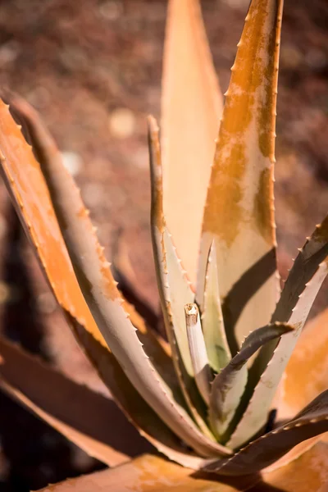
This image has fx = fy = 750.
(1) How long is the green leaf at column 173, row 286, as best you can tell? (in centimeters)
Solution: 30.9 centimeters
